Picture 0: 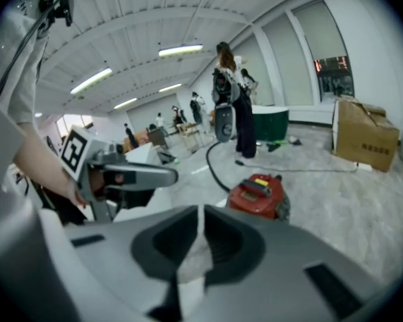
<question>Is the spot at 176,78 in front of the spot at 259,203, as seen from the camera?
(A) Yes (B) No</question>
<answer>B</answer>
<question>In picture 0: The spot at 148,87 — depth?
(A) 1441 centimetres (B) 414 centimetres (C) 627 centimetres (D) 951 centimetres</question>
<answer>B</answer>
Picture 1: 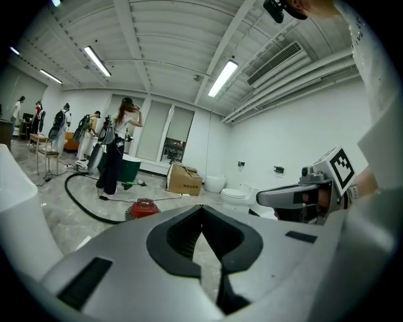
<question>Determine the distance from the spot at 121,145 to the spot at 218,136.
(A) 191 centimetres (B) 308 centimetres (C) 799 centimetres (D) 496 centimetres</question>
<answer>B</answer>
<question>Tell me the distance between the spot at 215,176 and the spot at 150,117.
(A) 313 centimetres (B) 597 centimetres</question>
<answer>A</answer>
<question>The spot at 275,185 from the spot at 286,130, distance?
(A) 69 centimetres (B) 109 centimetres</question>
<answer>B</answer>
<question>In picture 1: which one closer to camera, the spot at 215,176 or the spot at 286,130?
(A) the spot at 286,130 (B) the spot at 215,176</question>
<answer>A</answer>
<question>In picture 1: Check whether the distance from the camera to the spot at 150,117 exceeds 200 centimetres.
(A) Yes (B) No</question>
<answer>A</answer>
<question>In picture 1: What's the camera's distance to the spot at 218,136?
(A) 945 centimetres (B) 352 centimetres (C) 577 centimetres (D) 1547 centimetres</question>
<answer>B</answer>
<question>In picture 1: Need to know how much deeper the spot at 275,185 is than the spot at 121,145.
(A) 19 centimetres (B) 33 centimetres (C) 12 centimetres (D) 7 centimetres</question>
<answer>B</answer>
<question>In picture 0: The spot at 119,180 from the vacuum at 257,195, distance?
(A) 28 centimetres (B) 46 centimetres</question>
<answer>B</answer>
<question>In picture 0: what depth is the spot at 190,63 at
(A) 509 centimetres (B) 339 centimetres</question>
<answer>B</answer>
